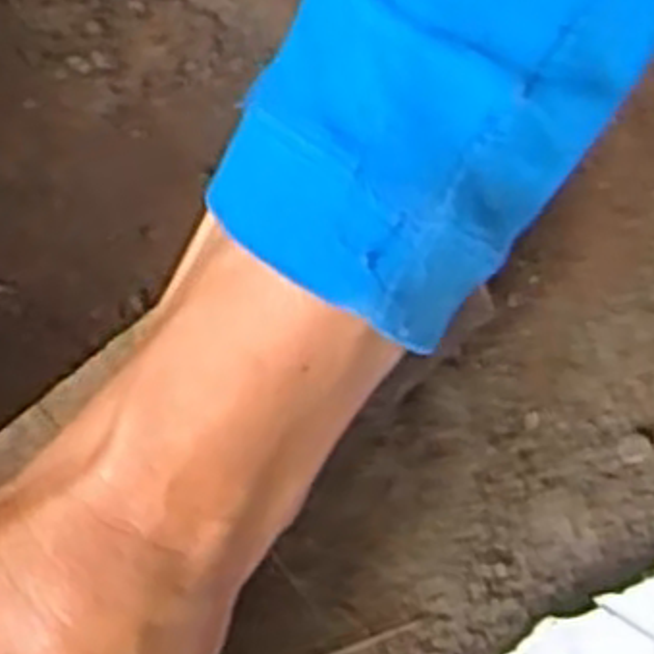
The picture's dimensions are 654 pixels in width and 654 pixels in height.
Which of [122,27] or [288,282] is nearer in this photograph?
[288,282]

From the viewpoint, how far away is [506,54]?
233 millimetres

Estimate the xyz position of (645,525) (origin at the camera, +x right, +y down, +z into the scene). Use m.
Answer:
(0.086, 0.054, 0.370)

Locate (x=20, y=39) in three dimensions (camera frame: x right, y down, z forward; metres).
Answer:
(-0.091, -0.085, 0.403)

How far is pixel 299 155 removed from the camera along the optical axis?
24.6 cm

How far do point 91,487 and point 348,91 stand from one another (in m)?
0.085

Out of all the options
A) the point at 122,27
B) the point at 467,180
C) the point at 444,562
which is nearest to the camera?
the point at 467,180

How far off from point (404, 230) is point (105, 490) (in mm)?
72

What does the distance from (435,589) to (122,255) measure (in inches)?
5.00

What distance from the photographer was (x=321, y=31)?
0.250 metres

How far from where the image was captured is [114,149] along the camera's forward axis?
392 millimetres

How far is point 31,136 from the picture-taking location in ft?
1.288

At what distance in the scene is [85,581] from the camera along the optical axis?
24.7 cm

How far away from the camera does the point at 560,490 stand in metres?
0.371

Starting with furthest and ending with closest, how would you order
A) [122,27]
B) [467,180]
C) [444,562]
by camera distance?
1. [122,27]
2. [444,562]
3. [467,180]

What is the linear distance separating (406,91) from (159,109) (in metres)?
0.176

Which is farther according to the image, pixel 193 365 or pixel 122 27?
pixel 122 27

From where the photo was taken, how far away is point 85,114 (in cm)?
39.4

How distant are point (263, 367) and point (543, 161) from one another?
6.2 cm

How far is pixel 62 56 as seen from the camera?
40.1 centimetres

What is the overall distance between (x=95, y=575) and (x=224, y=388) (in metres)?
0.042

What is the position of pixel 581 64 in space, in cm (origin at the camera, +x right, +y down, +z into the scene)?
(4.3, -4.4, 23.6)
